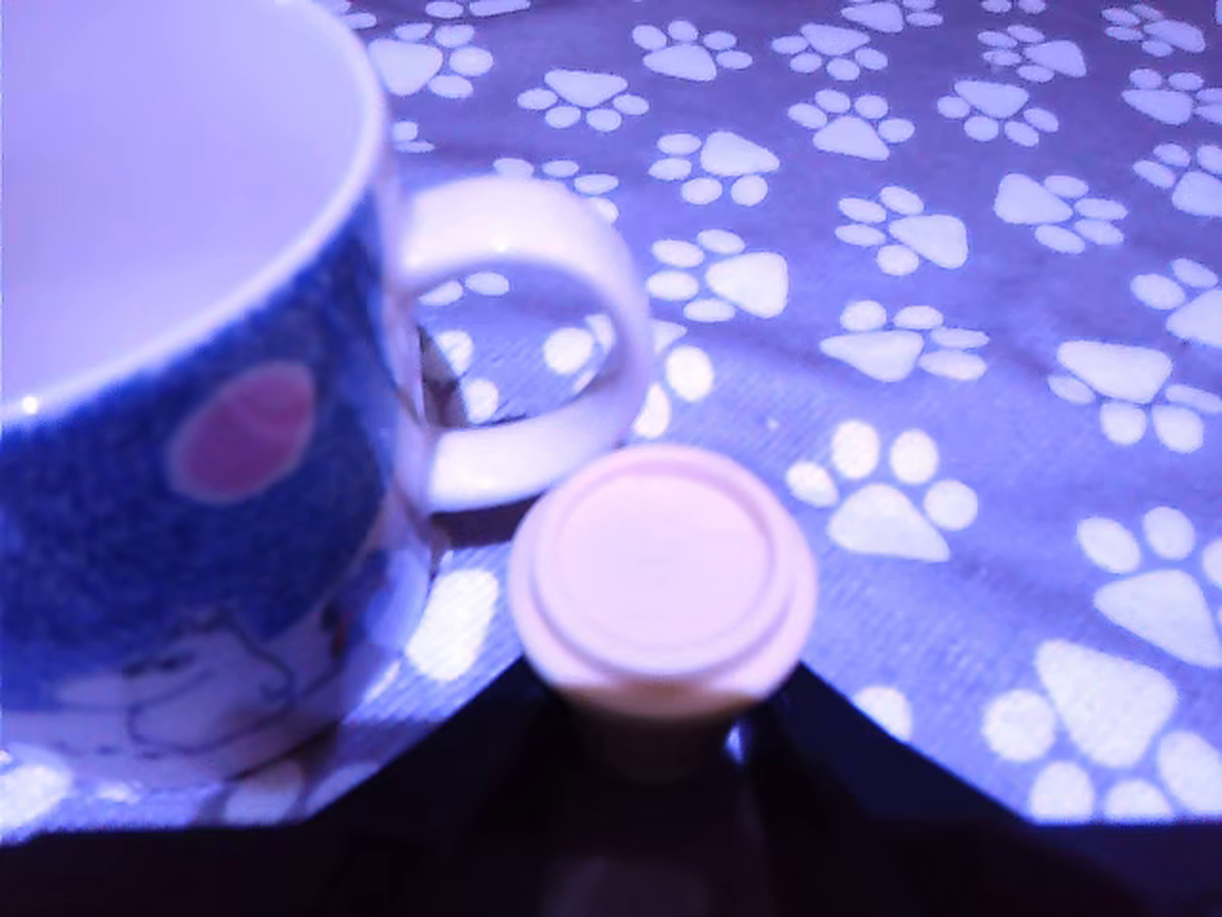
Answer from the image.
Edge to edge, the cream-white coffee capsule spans 33mm.
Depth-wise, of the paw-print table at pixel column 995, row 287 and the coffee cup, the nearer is the coffee cup.
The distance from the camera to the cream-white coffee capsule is 89mm.
